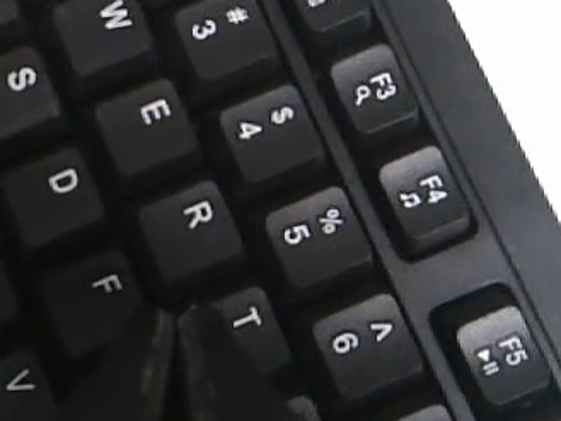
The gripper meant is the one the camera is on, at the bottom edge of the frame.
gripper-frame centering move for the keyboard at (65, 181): left 1.8 cm and up 2.4 cm
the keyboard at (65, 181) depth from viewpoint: 14.2 cm
